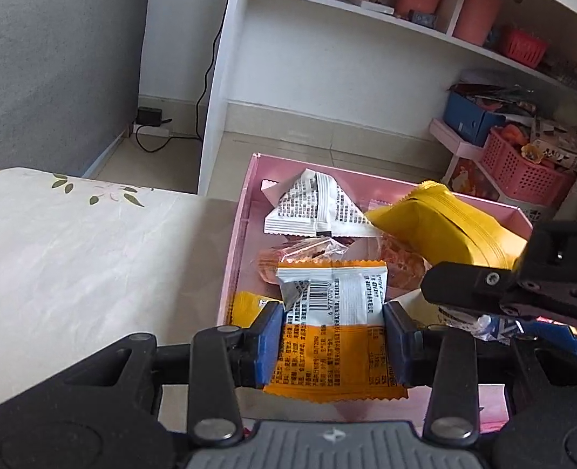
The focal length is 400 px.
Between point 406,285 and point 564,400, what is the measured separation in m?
0.198

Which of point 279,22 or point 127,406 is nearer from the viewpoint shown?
point 127,406

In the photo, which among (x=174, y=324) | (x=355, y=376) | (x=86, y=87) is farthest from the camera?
(x=86, y=87)

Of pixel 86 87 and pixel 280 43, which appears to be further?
pixel 280 43

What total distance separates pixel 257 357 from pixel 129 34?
899 mm

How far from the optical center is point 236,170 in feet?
3.268

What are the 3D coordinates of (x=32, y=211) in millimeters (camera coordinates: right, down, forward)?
(-198, -15, 265)

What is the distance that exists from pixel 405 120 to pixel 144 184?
782 mm

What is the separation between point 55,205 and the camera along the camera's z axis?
0.276 meters

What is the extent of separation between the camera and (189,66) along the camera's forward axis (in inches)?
38.63

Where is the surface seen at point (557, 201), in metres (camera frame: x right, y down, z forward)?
(0.670, -0.078, 0.845)

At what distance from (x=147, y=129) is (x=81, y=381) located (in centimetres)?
104.8

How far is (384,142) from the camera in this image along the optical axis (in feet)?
3.913

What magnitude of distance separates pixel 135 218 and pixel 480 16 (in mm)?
924

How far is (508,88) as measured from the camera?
927 mm

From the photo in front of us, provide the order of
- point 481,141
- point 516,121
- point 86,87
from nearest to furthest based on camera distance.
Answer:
point 86,87 → point 516,121 → point 481,141

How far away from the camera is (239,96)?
3.602ft

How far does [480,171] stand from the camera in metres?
1.003

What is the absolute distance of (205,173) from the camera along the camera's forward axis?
0.795 metres

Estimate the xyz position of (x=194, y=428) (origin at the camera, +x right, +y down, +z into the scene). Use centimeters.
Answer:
(-1.7, 3.4, 6.3)

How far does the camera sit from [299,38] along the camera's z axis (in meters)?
0.997

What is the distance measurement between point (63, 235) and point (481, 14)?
0.978 metres
